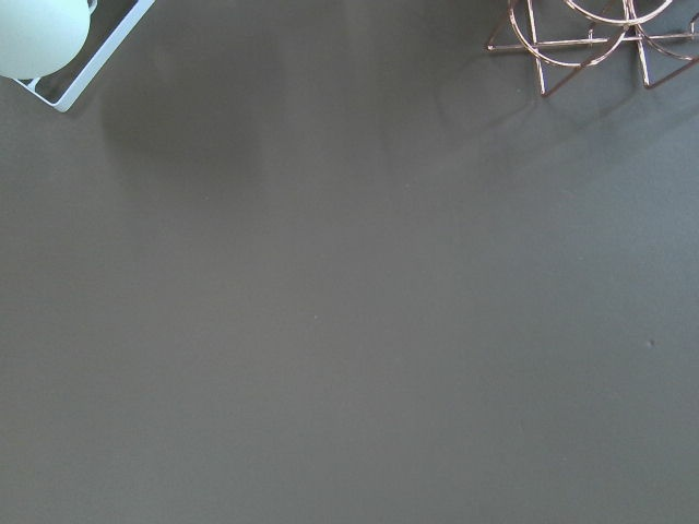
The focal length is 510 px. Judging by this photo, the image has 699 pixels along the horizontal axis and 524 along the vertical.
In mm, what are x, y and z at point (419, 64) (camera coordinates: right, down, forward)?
(56, -160, 406)

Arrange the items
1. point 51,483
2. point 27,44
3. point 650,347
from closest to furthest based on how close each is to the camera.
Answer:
point 27,44
point 51,483
point 650,347

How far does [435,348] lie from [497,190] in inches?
5.30

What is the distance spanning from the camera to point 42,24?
0.278 m

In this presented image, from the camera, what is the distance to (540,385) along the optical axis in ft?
1.300

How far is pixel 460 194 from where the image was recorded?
0.402 metres

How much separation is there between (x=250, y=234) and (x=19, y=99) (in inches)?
8.10

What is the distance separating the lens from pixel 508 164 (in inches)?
15.96

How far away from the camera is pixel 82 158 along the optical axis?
1.276 ft

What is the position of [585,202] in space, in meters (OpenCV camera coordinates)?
(0.189, -0.050, 0.407)

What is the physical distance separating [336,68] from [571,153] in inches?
7.88

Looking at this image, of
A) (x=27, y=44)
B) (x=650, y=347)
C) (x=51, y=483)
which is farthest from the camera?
(x=650, y=347)

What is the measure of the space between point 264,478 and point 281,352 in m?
0.095

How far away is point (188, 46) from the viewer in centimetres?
39.8

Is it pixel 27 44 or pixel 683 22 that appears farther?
pixel 683 22

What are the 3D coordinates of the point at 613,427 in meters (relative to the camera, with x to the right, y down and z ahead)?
(0.206, 0.127, 0.397)

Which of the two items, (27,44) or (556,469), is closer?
(27,44)

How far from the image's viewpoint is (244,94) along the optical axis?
398mm

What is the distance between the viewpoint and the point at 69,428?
0.377m

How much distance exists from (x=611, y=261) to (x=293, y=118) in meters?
0.277

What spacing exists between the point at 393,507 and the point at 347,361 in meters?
0.115

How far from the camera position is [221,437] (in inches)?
15.05

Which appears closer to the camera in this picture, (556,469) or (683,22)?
(556,469)
